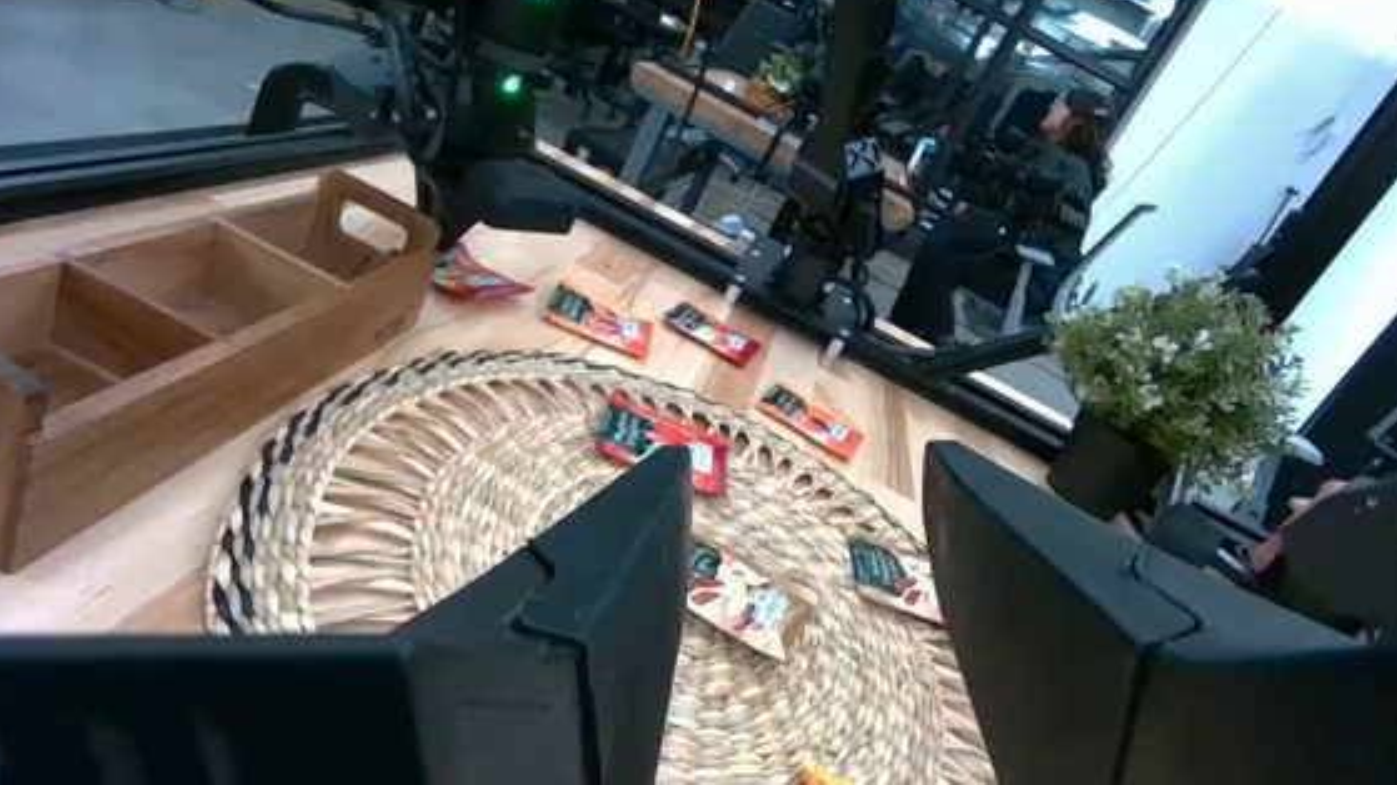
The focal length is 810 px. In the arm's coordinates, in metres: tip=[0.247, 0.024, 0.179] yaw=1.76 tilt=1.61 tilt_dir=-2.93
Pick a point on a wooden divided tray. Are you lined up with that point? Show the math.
Wooden divided tray: pixel (126, 348)
Going straight down, the gripper lands: below the picture
Offset right in the picture ≈ -0.208 m
Offset up in the picture ≈ 0.203 m
Picture right, in the arm's axes = (cos(yaw), sin(yaw)) = (cos(1.76), sin(1.76)) = (-0.188, 0.982)
Picture up, in the arm's axes = (-sin(yaw), cos(yaw)) = (-0.982, -0.188)
Move = offset right * picture right + offset up * picture up = -0.208 * (-0.188, 0.982) + 0.203 * (-0.982, -0.188) = (-0.160, -0.242) m
Target = tip + move = (0.247, 0.024) + (-0.160, -0.242) = (0.087, -0.218) m
Length of the move = sqrt((-0.160)^2 + (-0.242)^2) = 0.290 m
Lined up (within 0.02 m)? 0.290 >= 0.02, so no
